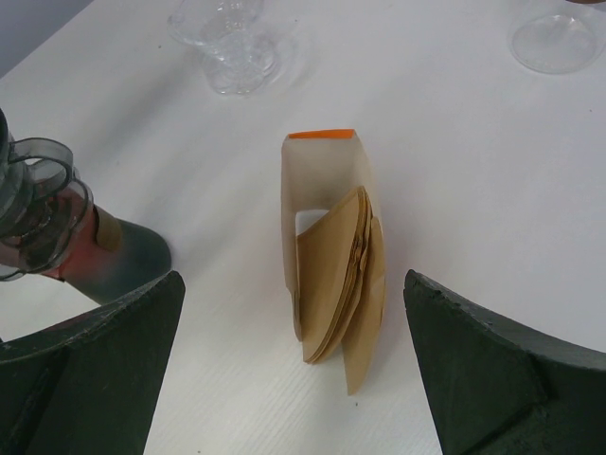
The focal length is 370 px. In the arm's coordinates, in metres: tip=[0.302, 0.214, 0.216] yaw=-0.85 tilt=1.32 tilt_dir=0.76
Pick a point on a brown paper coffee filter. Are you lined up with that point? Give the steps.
Brown paper coffee filter: pixel (361, 336)
Going straight down, the gripper lands at: (329, 341)
Offset right in the image ≈ 0.025 m
Offset up in the image ≈ 0.002 m
Image right, in the arm's axes = (cos(yaw), sin(yaw)) = (cos(-0.85), sin(-0.85)) = (0.660, -0.751)
Image up, in the arm's axes = (-sin(yaw), cos(yaw)) = (0.751, 0.660)
Move = offset right × image right + offset up × image up = 0.025 × (0.660, -0.751) + 0.002 × (0.751, 0.660) = (0.018, -0.017) m
New position = tip + move = (0.302, 0.214) + (0.018, -0.017) = (0.320, 0.197) m
Distance to move = √(0.018² + (-0.017)²) = 0.025 m
Lined up (within 0.02 m)? 0.025 ≥ 0.02, so no
